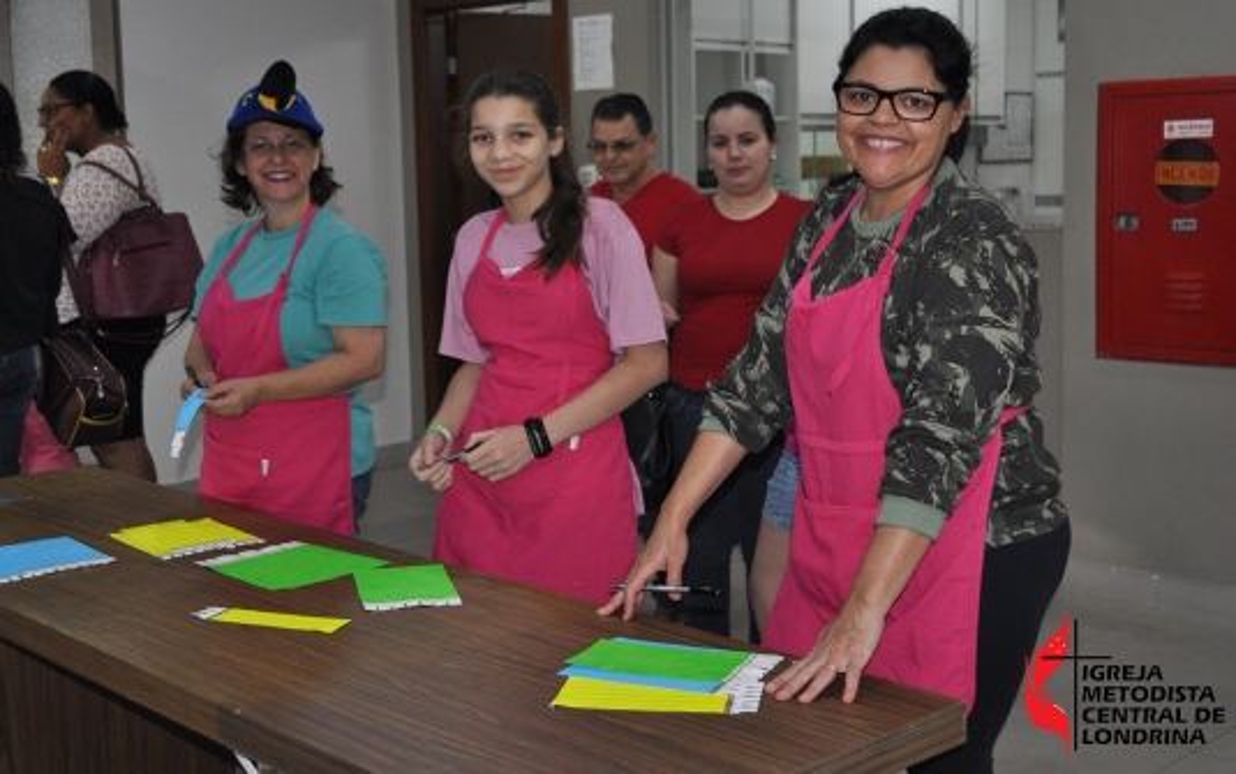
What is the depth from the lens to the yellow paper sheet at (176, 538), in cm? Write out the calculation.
Edge pixels: (111, 533), (261, 542)
True size across the line of sight ≈ 26.9 cm
Size in pixels = √((261 − 111)² + (542 − 533)²) = 150 px
Focal length ≈ 1480 px
Distance = focal length × true size ÷ size in pixels = 1480 × 26.9 ÷ 150 = 265.4 cm
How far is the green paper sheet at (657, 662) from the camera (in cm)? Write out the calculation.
Edge pixels: (581, 651), (737, 669)
True size across the line of sight ≈ 19.8 cm
Size in pixels = √((737 − 581)² + (669 − 651)²) = 157 px
Distance = focal length × true size ÷ size in pixels = 1480 × 19.8 ÷ 157 = 186.6 cm
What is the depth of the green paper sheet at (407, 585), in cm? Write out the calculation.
Edge pixels: (356, 591), (454, 585)
True size across the line of sight ≈ 15.0 cm
Size in pixels = √((454 − 356)² + (591 − 585)²) = 98 px
Distance = focal length × true size ÷ size in pixels = 1480 × 15.0 ÷ 98 = 226.5 cm
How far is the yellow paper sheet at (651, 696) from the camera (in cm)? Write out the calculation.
Edge pixels: (557, 691), (729, 705)
True size across the line of sight ≈ 20.2 cm
Size in pixels = √((729 − 557)² + (705 − 691)²) = 173 px
Distance = focal length × true size ÷ size in pixels = 1480 × 20.2 ÷ 173 = 172.8 cm
